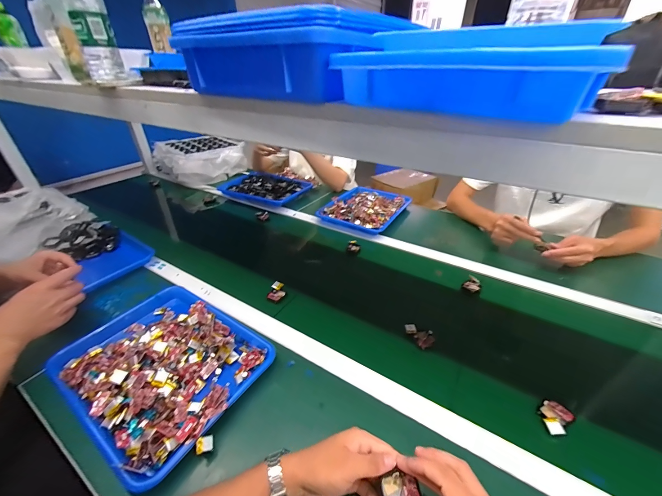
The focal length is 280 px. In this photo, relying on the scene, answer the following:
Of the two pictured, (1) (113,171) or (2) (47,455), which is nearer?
(2) (47,455)

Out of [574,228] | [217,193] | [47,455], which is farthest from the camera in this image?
[217,193]

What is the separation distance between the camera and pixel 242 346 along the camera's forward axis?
0.518m

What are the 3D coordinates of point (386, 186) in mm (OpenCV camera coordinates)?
(484, -535, 2419)

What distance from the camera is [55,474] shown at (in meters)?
0.506

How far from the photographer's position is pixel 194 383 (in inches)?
17.79

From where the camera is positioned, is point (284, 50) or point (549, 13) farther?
point (549, 13)

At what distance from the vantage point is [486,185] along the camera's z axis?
3.214ft

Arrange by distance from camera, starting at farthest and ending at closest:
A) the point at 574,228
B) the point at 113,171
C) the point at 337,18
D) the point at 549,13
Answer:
the point at 113,171 > the point at 574,228 > the point at 549,13 > the point at 337,18

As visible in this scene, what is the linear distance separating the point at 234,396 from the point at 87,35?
685 millimetres

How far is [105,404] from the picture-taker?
1.356ft

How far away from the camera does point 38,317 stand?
0.457 meters

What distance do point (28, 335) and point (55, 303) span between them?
0.057 metres

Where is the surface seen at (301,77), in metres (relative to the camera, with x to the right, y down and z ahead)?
(-0.030, -0.178, 0.291)

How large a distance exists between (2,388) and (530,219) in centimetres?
131.1

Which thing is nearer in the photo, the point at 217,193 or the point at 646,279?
the point at 646,279

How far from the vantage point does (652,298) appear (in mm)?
680

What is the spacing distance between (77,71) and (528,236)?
1.110 meters

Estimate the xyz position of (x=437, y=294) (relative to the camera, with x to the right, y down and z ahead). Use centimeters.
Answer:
(25.1, 11.1, 66.0)

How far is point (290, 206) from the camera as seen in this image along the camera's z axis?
1.025 meters

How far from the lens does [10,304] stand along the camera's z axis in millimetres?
441

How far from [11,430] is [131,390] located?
0.265 m

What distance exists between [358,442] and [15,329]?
1.803ft
